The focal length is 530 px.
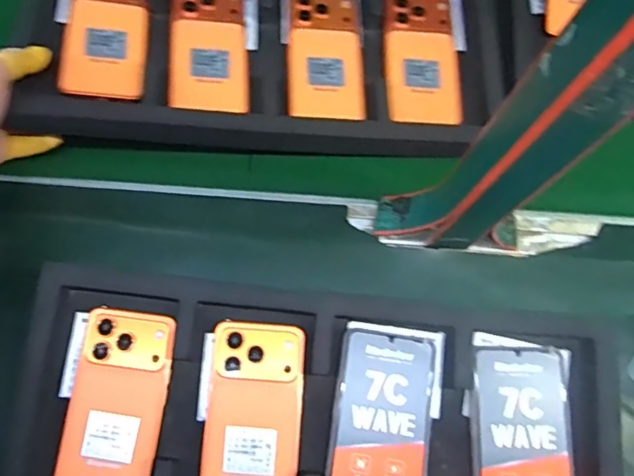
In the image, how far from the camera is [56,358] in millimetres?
431

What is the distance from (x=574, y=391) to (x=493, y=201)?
188 millimetres

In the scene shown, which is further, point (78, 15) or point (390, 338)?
point (78, 15)

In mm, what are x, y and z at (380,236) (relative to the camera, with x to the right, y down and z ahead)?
(62, -1, 529)

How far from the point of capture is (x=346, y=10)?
1.944 feet

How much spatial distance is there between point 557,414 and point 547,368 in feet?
0.12

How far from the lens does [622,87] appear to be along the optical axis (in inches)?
10.93

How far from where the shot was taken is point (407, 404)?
43.2 centimetres

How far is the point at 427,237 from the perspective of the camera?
51.7cm

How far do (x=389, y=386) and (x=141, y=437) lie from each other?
0.21 metres

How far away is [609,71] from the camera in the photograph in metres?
0.27

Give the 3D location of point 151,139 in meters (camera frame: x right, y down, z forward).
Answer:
(-0.162, -0.095, 0.507)

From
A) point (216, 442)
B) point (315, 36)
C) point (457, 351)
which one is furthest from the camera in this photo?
point (315, 36)

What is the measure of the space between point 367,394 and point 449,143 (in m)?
0.26

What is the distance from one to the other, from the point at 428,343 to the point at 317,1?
1.263 ft

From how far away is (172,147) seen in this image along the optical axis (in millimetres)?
522

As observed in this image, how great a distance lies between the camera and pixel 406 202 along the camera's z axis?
1.709 feet

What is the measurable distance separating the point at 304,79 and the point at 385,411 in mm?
338

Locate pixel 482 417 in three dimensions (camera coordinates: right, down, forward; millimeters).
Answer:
(136, 150, 438)

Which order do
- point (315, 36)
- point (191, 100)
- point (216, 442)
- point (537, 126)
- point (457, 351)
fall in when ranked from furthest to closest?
point (315, 36)
point (191, 100)
point (457, 351)
point (216, 442)
point (537, 126)

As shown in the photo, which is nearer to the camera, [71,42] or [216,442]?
[216,442]

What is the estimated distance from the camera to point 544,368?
45.1cm
